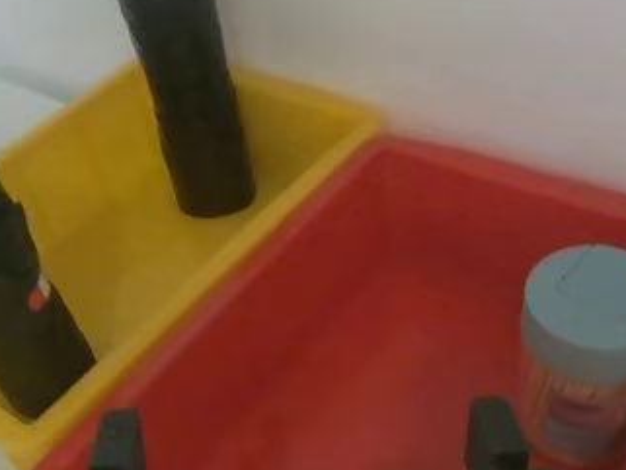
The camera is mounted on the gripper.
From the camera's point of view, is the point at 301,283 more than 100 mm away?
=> yep
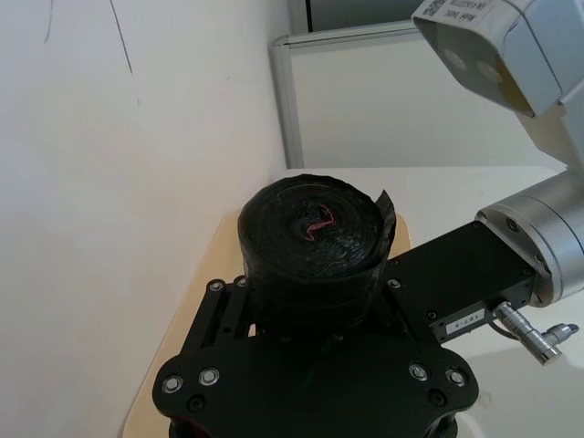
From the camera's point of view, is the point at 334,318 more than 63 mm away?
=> yep
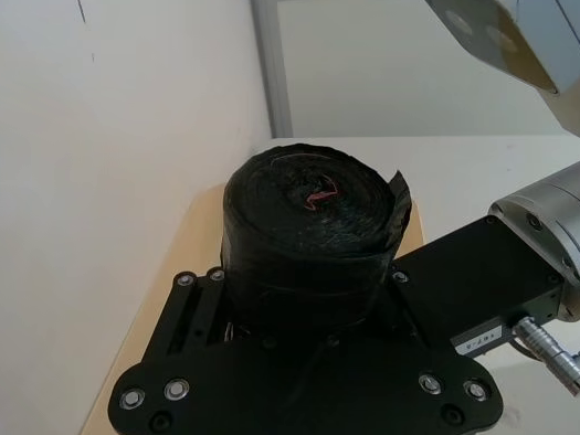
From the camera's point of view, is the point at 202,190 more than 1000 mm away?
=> nope
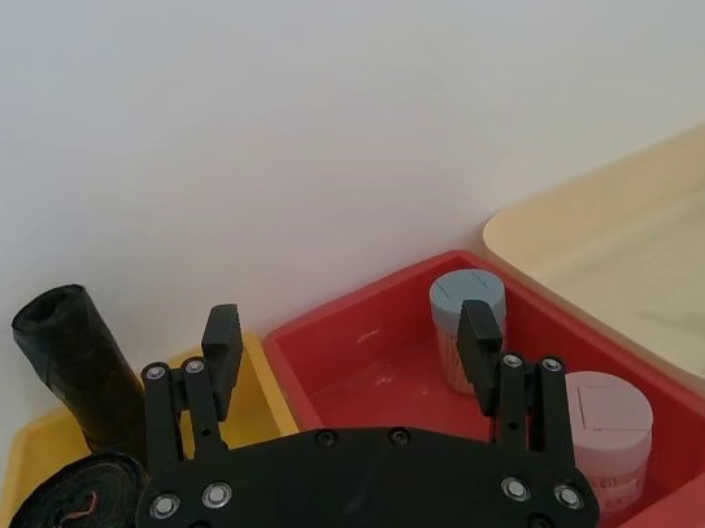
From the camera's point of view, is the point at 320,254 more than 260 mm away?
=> yep
